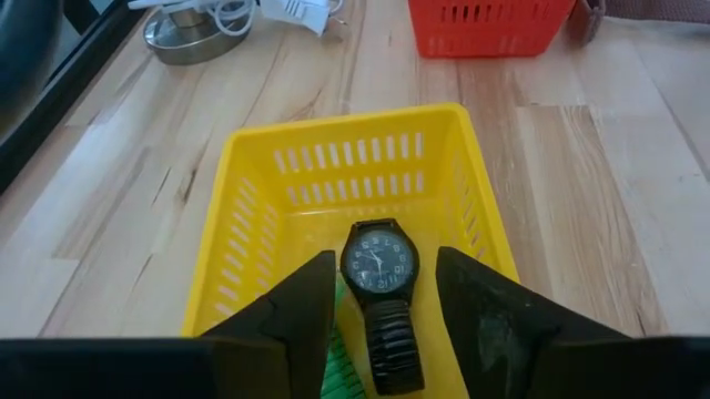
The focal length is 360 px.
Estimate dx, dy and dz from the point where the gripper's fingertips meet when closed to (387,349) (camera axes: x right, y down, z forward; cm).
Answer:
(0.2, 3.7, 2.9)

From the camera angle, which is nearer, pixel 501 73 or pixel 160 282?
pixel 160 282

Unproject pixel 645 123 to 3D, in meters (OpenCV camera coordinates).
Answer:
(0.174, -0.048, 0.215)

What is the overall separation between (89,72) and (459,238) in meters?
0.358

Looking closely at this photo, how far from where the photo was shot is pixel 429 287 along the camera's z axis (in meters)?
0.176

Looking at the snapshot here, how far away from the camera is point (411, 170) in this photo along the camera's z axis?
0.188m

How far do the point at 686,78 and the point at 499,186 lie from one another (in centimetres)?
15.3

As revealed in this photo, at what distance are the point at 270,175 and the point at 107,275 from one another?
0.115 m

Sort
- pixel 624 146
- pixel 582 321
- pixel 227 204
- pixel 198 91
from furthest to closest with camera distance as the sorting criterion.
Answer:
pixel 198 91 > pixel 624 146 > pixel 227 204 > pixel 582 321

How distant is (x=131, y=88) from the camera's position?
1.015ft

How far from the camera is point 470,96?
0.810 feet

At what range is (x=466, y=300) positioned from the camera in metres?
0.084

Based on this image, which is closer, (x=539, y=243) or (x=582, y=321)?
(x=582, y=321)

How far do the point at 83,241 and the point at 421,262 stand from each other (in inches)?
8.11

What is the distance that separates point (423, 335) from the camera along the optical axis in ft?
0.537

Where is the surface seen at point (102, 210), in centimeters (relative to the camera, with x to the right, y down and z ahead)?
(-16.7, 0.4, 23.3)

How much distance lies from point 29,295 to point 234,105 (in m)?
0.174

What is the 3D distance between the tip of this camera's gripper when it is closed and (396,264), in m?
0.056

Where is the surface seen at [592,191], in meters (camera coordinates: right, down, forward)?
(0.128, -0.007, 0.194)

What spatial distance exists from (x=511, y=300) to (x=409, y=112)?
0.113 meters

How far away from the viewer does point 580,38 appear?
0.259 metres

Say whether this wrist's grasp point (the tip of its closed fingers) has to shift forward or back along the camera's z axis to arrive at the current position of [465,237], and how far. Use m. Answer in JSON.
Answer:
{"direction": "forward", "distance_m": 0.049}

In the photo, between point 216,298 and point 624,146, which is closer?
point 216,298

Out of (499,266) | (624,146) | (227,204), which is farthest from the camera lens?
(624,146)

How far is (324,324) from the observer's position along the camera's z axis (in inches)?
3.28

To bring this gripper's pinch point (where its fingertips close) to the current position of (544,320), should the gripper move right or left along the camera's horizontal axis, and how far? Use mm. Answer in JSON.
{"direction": "right", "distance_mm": 23}

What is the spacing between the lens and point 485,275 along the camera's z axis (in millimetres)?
84
